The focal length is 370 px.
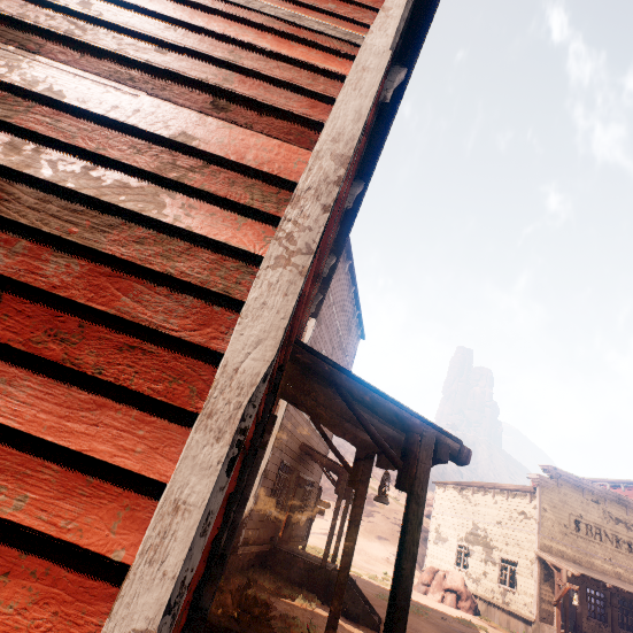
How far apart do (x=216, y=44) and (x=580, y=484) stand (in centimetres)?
2948

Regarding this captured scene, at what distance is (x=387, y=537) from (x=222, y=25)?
43585mm

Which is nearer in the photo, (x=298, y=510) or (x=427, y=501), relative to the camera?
(x=298, y=510)

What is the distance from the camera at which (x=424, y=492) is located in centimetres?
393

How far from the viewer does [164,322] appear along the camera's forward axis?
1300 millimetres

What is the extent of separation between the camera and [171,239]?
1453 mm

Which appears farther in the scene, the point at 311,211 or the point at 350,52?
the point at 350,52

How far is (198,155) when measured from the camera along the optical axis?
1.65 meters

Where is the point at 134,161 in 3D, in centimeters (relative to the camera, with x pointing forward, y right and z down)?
(156, -79, -68)

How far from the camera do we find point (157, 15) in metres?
2.01

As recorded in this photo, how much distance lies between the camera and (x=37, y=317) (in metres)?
1.25

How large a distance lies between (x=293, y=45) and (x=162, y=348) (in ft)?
6.27

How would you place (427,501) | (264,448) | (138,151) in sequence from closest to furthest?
(138,151)
(264,448)
(427,501)

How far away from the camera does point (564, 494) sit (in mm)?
22837

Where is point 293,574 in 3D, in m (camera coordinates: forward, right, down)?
(11.36, -0.72, 7.82)

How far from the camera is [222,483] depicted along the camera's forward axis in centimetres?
114

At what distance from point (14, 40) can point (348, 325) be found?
15762mm

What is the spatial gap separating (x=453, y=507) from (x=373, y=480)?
2953 centimetres

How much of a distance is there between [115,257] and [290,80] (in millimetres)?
1336

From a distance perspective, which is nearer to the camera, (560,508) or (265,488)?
(265,488)

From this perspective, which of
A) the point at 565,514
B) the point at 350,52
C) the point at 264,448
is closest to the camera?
the point at 350,52

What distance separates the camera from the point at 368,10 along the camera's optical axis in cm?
235

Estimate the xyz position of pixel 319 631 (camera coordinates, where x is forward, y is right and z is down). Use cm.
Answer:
(804, 6, 670)
